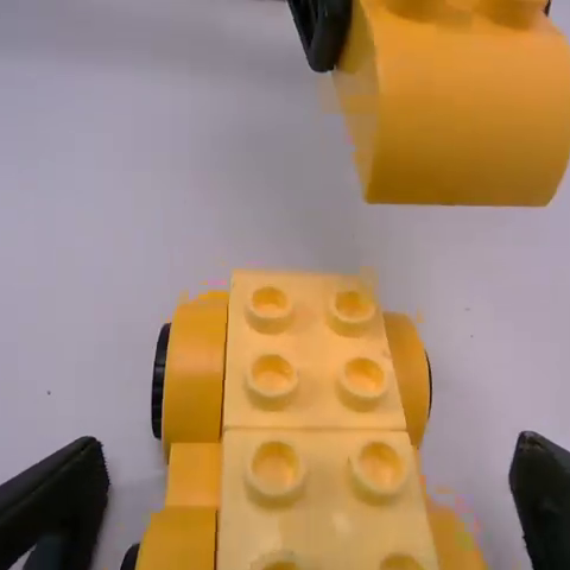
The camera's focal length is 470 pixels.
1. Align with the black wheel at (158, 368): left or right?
Left
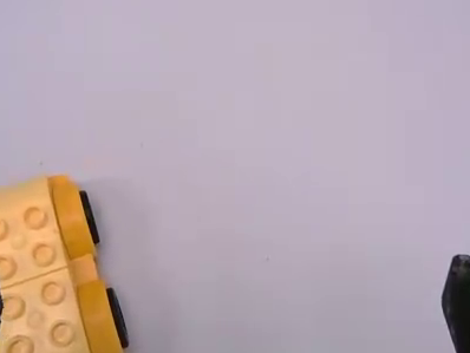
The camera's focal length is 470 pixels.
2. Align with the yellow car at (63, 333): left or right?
Left
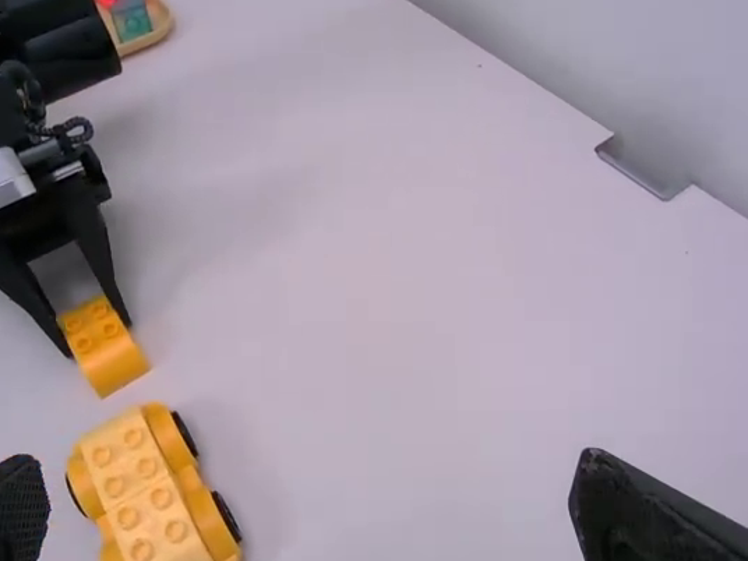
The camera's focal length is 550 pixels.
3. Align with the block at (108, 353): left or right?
Left
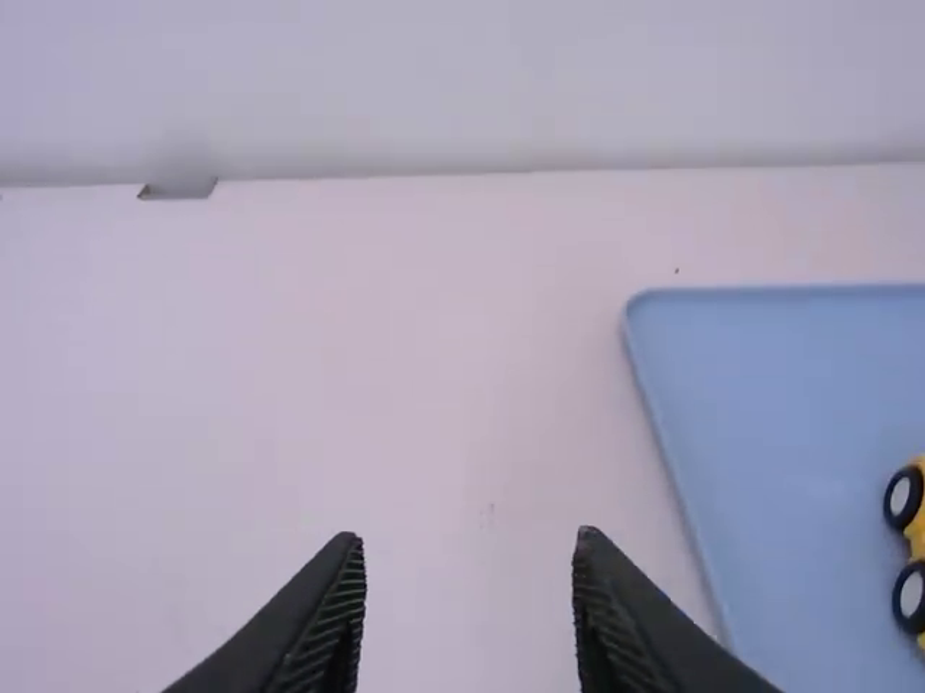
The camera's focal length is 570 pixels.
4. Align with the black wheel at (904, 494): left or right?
Right
